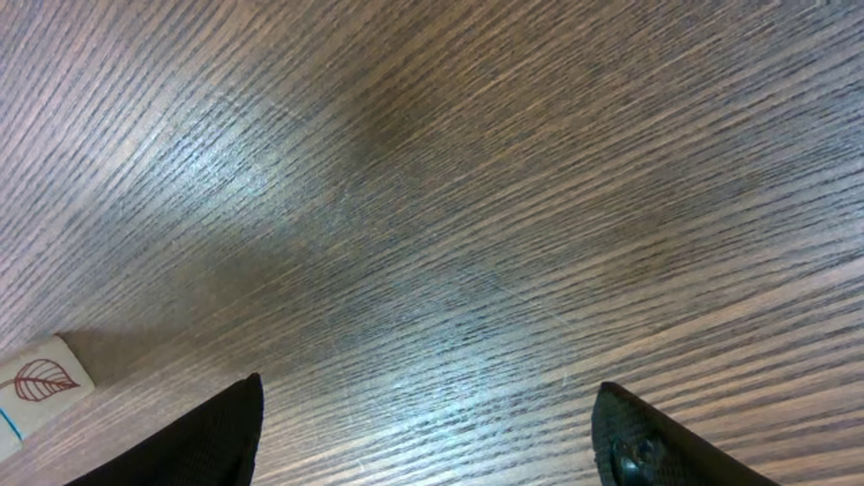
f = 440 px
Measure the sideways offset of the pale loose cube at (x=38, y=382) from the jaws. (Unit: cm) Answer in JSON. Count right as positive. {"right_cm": -16.0}
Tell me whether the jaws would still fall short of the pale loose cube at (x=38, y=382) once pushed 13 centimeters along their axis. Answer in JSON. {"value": false}
